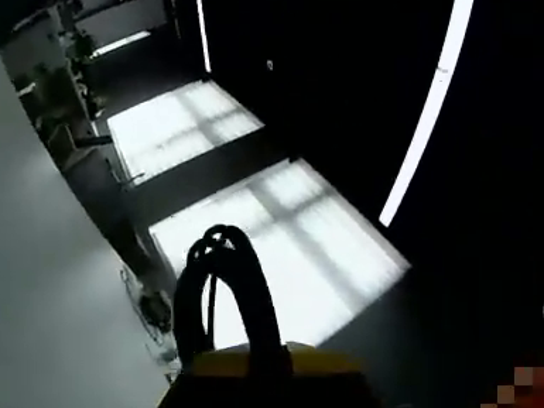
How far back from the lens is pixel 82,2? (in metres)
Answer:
3.61
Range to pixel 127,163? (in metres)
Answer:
3.36
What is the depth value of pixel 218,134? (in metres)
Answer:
3.70
